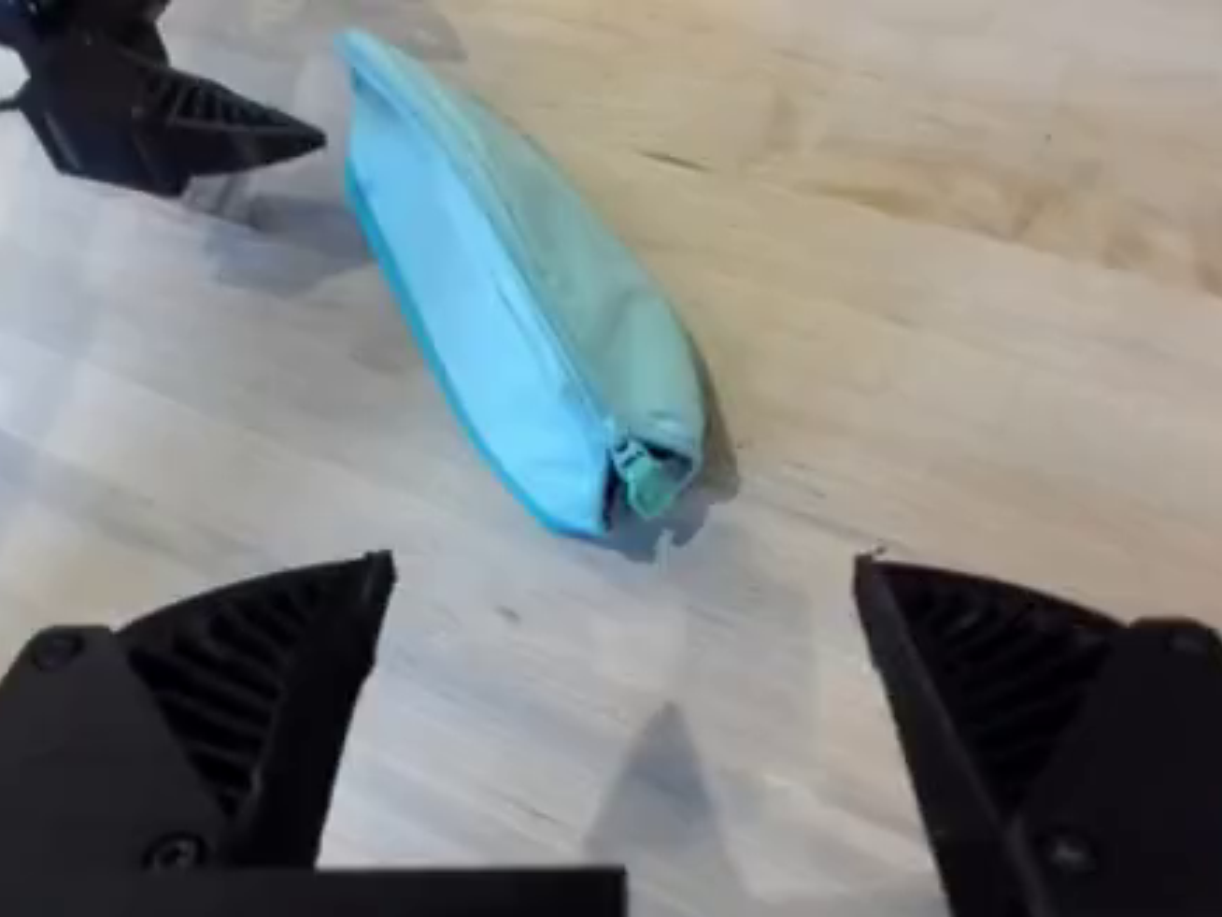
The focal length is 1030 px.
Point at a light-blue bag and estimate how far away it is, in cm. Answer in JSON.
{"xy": [542, 321], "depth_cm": 34.7}
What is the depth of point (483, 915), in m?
0.102
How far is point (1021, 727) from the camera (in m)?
0.130
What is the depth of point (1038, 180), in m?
0.415
